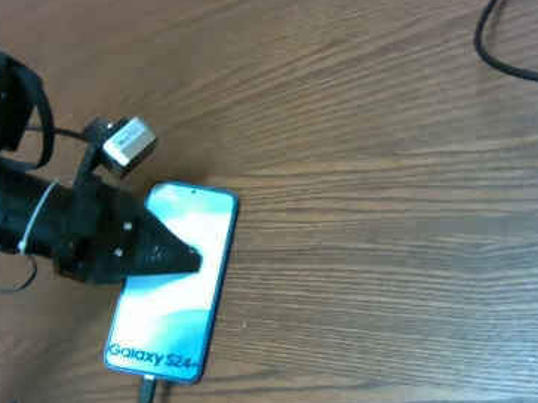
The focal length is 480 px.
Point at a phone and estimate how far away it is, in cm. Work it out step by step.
Position in the image: (165, 313)
Opposite edges: (150, 375), (195, 185)
Size in pixels = sqrt((195 - 150)**2 + (375 - 185)**2) = 195 px
Real size ~ 16.3 cm
Distance from the camera = focal length * real size / size in pixels = 480 * 16.3 / 195 = 40.1 cm
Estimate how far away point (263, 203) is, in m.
0.398
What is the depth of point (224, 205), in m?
0.406
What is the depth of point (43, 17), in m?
0.749
